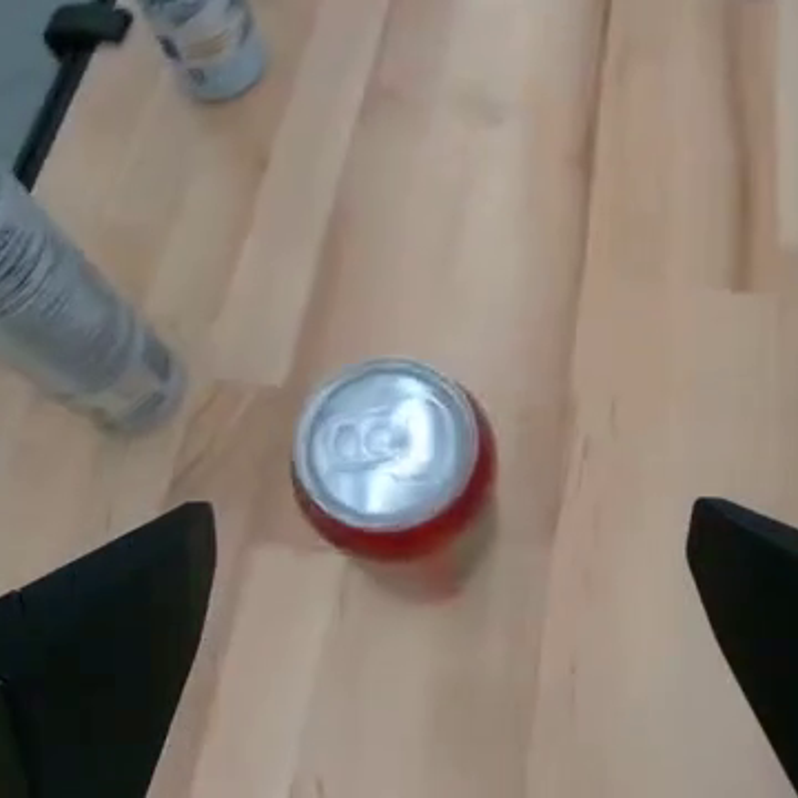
Input: How far must the end effector travel sideways and vertically to aim directly at the blue-and-silver can @ 224,65? Use m. No need to be exact. Use signs: + is right and up.
Output: (-0.11, 0.10)
Input: What's the forward offset of the blue-and-silver can @ 224,65 from the fingertips along the tool axis? Use m. No need to be exact.
Output: 0.38
